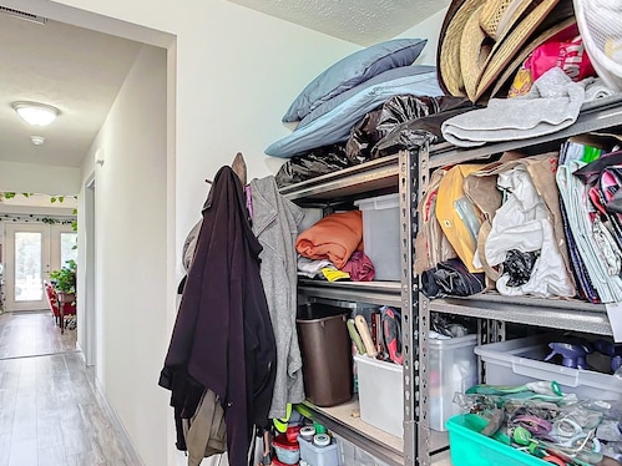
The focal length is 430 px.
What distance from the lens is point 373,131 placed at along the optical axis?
134 cm

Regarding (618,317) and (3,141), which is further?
(3,141)

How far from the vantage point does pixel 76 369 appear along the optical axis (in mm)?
4896

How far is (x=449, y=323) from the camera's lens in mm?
1356

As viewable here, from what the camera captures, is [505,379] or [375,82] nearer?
[505,379]

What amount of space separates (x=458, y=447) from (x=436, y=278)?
43 centimetres

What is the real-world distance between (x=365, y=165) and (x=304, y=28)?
1.05 metres

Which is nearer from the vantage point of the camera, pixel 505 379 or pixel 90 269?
pixel 505 379

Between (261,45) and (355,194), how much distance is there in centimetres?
80

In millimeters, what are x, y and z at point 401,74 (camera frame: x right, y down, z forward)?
(297, -523, 1437)

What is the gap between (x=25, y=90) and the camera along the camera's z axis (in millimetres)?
3092

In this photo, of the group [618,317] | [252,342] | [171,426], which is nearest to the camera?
[618,317]

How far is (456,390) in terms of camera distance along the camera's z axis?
125 cm

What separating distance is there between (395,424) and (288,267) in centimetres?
62

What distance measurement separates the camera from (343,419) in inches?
55.7

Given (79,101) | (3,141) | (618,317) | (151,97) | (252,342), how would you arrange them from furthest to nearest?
1. (3,141)
2. (79,101)
3. (151,97)
4. (252,342)
5. (618,317)

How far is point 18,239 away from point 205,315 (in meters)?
11.6

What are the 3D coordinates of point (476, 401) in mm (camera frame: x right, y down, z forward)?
(422, 432, 1104)

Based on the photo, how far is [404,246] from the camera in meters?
1.18

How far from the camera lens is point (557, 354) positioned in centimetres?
110

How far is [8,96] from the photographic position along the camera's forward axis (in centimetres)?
323

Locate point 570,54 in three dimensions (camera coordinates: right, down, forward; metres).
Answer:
(0.53, -0.37, 0.91)

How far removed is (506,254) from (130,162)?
263cm
